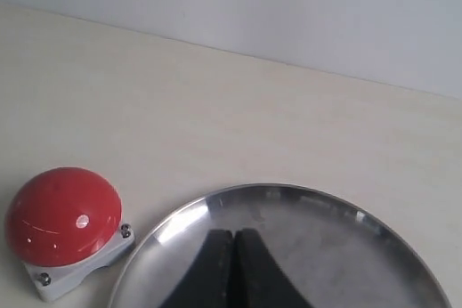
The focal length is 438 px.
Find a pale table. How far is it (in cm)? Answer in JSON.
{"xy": [214, 113], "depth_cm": 56.0}
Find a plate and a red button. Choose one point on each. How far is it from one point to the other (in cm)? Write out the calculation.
Plate: pixel (348, 299), depth: about 36.6 cm
Red button: pixel (62, 214), depth: about 35.2 cm
Difference in the image plane: about 24.2 cm
Depth difference = 36.6 - 35.2 = 1.4 cm
Straight-line distance = sqrt(difference in the image plane^2 + depth difference^2) = sqrt(24.2^2 + 1.4^2) = 24.2 cm
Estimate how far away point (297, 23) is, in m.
0.595
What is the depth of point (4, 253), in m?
0.399
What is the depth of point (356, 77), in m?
0.616
